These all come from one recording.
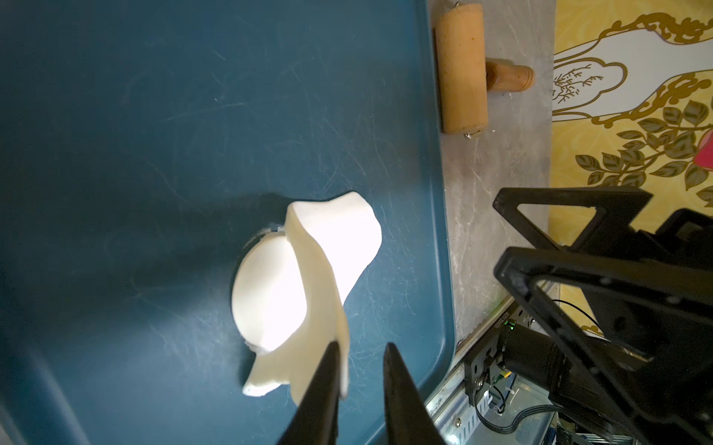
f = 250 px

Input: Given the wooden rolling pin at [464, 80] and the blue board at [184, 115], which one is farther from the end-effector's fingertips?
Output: wooden rolling pin
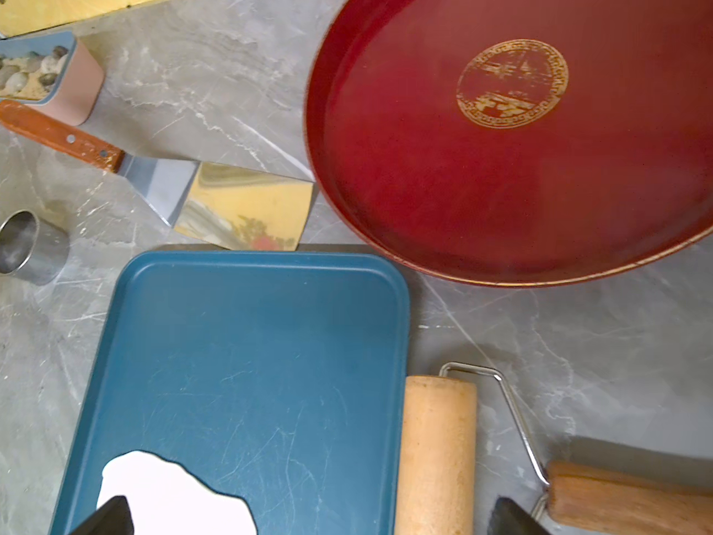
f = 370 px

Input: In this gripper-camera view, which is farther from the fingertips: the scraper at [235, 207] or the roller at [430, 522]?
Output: scraper
